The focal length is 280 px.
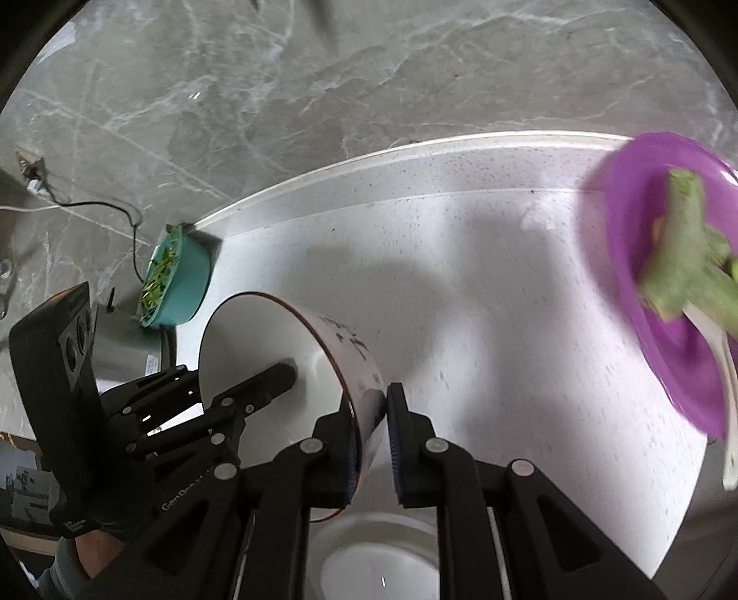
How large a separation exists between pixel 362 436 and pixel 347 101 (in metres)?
0.228

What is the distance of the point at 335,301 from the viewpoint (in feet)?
0.951

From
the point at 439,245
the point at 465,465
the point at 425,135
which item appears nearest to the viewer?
the point at 465,465

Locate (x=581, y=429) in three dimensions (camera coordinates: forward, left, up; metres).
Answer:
(0.154, -0.154, -0.082)

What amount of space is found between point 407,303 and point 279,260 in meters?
0.196

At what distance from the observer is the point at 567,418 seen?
16.2 centimetres

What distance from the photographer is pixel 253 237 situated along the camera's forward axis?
40.4 centimetres

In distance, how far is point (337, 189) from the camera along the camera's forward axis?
0.921 feet

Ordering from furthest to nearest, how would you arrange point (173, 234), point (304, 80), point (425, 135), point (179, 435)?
point (173, 234) → point (425, 135) → point (304, 80) → point (179, 435)

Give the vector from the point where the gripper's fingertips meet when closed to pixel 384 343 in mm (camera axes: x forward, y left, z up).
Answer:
(122, -11, 15)

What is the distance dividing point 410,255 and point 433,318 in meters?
0.066

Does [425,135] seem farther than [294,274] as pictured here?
No

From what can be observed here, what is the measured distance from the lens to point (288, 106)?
182mm

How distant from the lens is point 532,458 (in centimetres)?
16.7

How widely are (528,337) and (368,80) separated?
0.227 metres

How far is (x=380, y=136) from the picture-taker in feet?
0.692

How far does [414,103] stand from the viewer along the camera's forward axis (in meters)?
0.167

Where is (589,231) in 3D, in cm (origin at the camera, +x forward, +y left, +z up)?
(17.9, -18.4, 7.4)

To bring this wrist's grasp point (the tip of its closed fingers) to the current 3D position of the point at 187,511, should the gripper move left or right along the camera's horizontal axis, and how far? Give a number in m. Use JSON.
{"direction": "left", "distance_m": 0.045}

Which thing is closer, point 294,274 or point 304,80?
point 304,80

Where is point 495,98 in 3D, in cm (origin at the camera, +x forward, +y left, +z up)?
(14.2, -8.9, 15.8)

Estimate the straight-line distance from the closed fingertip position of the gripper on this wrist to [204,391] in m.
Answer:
0.099

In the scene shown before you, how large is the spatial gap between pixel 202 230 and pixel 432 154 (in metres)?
0.418

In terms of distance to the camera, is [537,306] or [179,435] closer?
[179,435]

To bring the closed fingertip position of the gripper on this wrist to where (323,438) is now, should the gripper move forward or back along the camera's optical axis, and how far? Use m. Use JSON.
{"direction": "back", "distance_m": 0.046}

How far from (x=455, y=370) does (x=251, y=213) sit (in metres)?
0.334

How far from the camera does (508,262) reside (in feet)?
0.694
